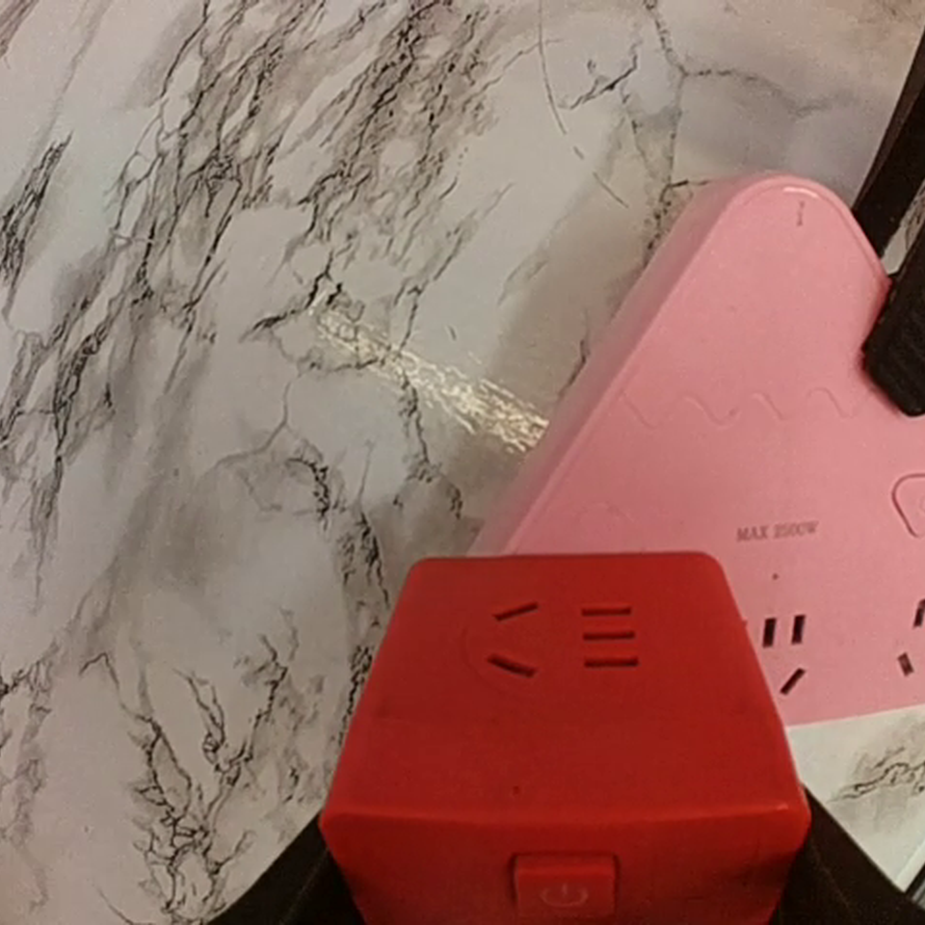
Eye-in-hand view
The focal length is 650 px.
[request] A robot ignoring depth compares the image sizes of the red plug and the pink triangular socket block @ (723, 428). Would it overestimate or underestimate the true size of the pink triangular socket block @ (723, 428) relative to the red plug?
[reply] underestimate
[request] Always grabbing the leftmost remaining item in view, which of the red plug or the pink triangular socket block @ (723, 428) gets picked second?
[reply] the pink triangular socket block
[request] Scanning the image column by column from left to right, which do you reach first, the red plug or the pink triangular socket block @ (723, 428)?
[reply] the red plug
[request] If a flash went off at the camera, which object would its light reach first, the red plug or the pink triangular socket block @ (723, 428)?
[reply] the red plug
